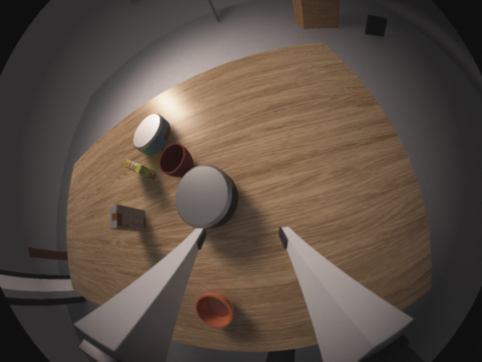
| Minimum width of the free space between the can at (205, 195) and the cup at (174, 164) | 1 cm |
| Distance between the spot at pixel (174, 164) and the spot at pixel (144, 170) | 6 cm |
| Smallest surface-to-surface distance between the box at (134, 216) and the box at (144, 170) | 6 cm |
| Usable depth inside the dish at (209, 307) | 2 cm |
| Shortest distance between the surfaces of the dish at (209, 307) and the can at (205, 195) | 9 cm |
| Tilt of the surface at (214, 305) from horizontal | 0° |
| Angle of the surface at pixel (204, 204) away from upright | 90° |
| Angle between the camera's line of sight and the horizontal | 67° |
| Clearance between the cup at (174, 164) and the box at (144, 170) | 4 cm |
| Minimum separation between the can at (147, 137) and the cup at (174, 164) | 5 cm |
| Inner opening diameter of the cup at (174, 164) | 5 cm |
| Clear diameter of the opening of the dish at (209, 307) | 5 cm |
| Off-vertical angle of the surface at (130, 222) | 0° |
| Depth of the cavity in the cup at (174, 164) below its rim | 3 cm |
